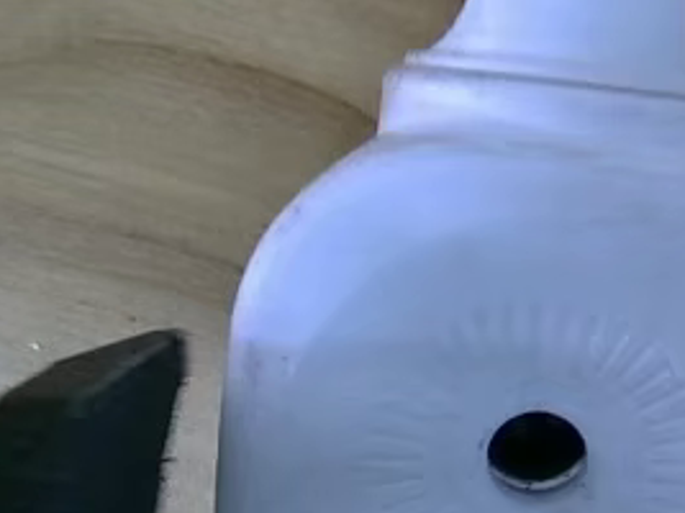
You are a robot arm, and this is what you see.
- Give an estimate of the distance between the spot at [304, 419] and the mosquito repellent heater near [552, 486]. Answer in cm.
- Around 2.2 cm.
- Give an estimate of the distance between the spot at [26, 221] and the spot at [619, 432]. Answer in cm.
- Around 7.9 cm.
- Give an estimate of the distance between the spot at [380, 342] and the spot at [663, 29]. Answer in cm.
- Around 3.7 cm.
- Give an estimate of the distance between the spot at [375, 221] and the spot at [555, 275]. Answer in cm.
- Around 1.5 cm.
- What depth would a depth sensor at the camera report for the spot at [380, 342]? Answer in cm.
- Close to 8.3 cm.
